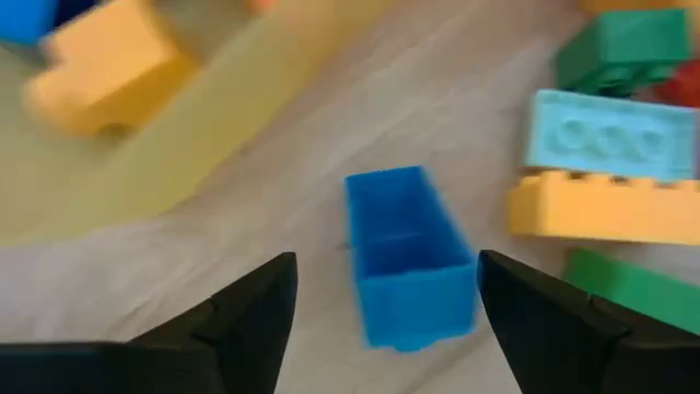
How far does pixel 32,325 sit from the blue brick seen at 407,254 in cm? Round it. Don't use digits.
eighteen centimetres

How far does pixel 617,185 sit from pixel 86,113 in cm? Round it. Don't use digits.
twenty centimetres

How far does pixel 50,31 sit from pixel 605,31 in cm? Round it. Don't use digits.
twenty-one centimetres

